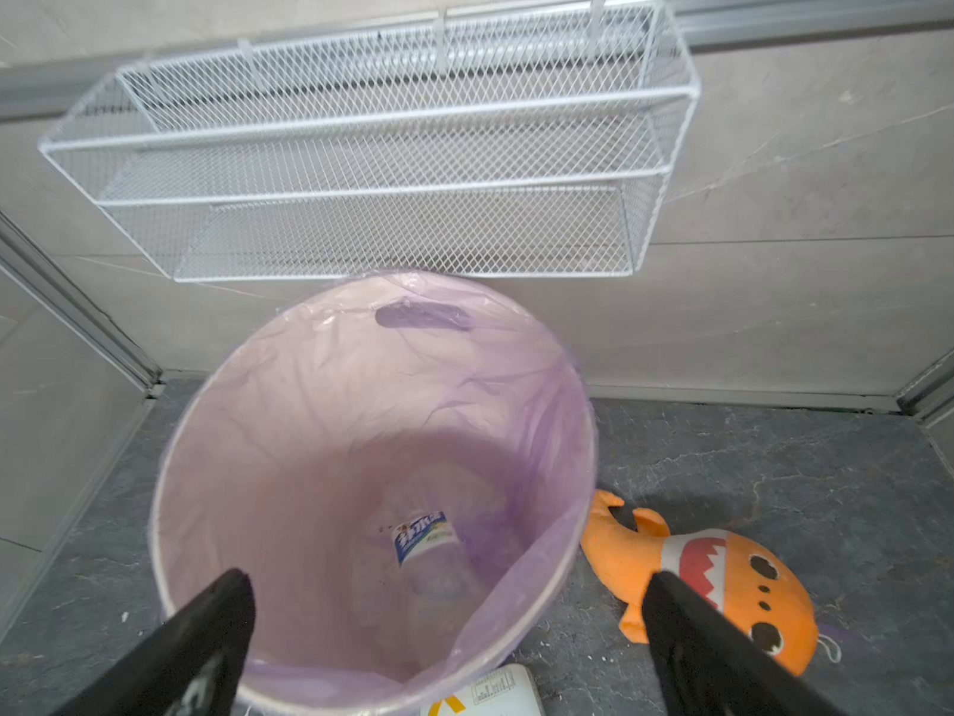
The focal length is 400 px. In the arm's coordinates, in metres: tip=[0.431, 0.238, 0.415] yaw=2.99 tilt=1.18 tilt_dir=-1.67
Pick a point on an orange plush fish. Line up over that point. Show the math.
Orange plush fish: pixel (728, 568)
Where the gripper would land: (473, 650)
Offset right in the image ~ 0.215 m
Offset up in the image ~ 0.075 m
Image right, in the arm's axes = (cos(yaw), sin(yaw)) = (cos(2.99), sin(2.99)) = (-0.989, 0.151)
Image up, in the arm's axes = (-sin(yaw), cos(yaw)) = (-0.151, -0.989)
Move = offset right * image right + offset up * image up = 0.215 * (-0.989, 0.151) + 0.075 * (-0.151, -0.989) = (-0.224, -0.042) m
New position = tip + move = (0.431, 0.238) + (-0.224, -0.042) = (0.207, 0.196) m
Distance to move = sqrt((-0.224)**2 + (-0.042)**2) = 0.228 m
Lined up to begin with (within 0.02 m)? 0.228 >= 0.02, so no
